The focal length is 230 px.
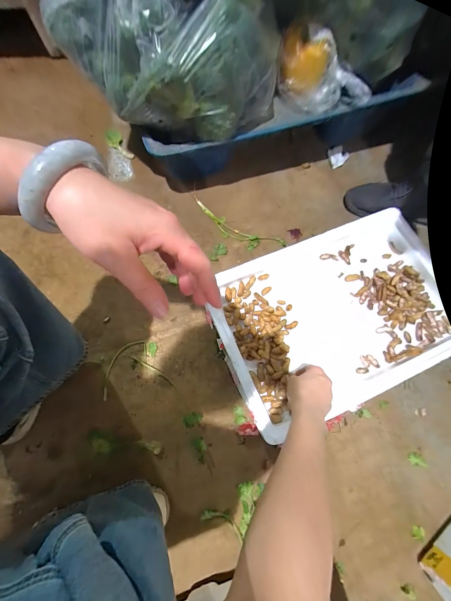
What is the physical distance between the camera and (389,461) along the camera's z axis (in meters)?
0.472

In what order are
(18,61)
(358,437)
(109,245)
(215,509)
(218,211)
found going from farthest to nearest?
(18,61) > (218,211) > (358,437) > (215,509) > (109,245)

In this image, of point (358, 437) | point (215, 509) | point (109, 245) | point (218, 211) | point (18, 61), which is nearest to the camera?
point (109, 245)

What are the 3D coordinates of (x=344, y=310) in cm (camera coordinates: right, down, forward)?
(28.1, 2.3, 55.3)

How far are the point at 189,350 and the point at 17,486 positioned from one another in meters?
0.399

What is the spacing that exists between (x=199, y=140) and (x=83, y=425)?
0.652 m

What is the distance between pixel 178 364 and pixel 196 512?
0.270 meters

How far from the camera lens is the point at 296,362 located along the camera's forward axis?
50.5 cm

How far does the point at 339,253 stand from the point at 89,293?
2.047ft

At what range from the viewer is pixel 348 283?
0.566m

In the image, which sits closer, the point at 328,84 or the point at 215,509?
the point at 215,509

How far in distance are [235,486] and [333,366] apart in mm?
307

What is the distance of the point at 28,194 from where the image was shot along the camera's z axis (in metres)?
0.141

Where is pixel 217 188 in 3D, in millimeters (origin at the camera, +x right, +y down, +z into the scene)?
(-22, -318, 665)

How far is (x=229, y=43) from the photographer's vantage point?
38.7cm

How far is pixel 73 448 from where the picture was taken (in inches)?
18.20

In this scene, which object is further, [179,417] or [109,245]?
[179,417]

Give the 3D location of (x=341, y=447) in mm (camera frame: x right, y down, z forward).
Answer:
(239, 303, 482)

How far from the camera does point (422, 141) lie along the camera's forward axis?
0.548 meters

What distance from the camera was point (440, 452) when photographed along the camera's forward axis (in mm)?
485

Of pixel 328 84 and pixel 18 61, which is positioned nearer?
pixel 328 84

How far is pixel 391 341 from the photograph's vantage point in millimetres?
520

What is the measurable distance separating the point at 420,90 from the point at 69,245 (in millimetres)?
986
